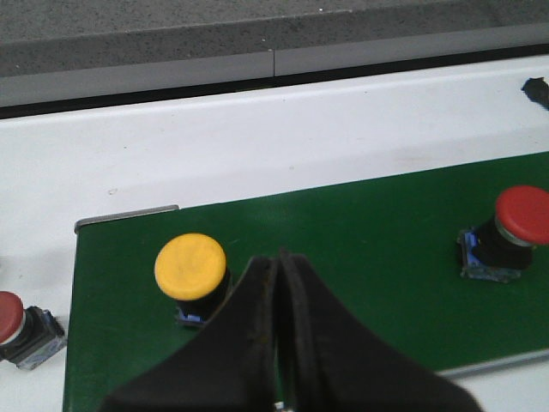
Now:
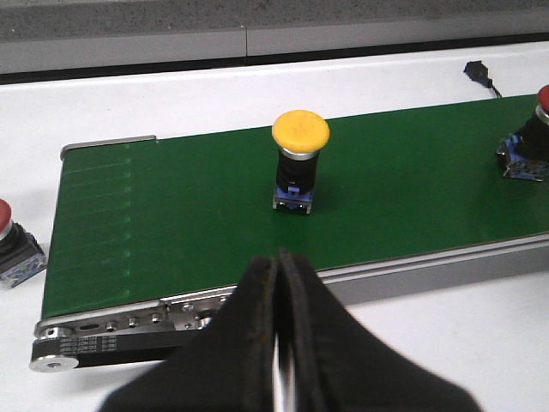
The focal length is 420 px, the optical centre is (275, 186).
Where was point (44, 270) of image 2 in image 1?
[64, 350]
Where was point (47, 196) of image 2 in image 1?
[64, 257]
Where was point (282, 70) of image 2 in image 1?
[314, 93]
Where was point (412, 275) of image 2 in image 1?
hidden
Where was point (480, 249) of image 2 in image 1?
out of view
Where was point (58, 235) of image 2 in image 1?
[74, 338]
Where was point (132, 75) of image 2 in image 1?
[150, 103]
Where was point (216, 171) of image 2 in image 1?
[245, 251]
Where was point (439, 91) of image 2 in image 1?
[495, 116]
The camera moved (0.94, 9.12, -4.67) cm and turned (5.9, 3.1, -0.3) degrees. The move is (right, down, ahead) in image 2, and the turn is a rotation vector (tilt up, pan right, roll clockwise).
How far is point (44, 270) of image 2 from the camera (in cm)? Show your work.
In image 1: (64, 350)
Lens distortion: small
Without the rotation = (64, 350) rotated by (-5.9, -3.1, 0.3) degrees = (22, 407)
Disparity in y = 407 − 270 = 137 px
Pixels from centre = 407 − 186 = 221 px
Depth = (focal length × move down − pixels from centre × move ahead) / disparity = (420 × 9.12 − 221 × (-4.67)) / 137 = (3830.4 − (-1032.07)) / 137 = 4862.47 / 137 = 35.5 cm
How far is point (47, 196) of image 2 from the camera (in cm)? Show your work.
In image 1: (64, 257)
Lens distortion: small
Without the rotation = (64, 257) rotated by (-5.9, -3.1, 0.3) degrees = (29, 304)
Disparity in y = 304 − 196 = 108 px
Pixels from centre = 304 − 186 = 118 px
Depth = (focal length × move down − pixels from centre × move ahead) / disparity = (420 × 9.12 − 118 × (-4.67)) / 108 = (3830.4 − (-551.06)) / 108 = 4381.46 / 108 = 40.6 cm
